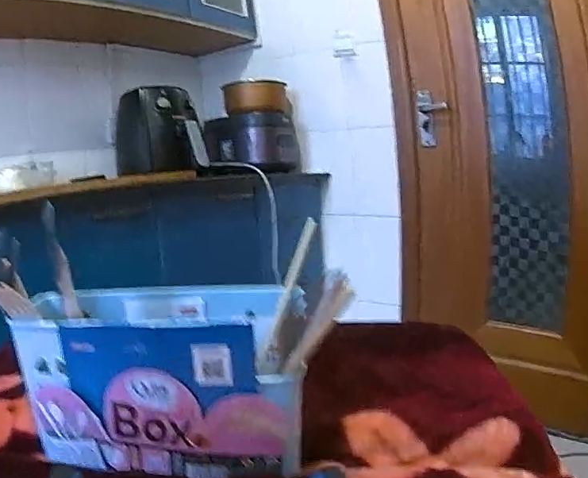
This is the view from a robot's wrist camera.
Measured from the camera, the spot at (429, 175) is 152cm away.
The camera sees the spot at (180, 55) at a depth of 183cm.
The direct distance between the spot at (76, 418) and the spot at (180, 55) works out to 180cm.
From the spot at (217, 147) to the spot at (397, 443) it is 139cm.
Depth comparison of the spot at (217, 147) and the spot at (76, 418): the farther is the spot at (217, 147).
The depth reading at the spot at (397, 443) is 33cm.
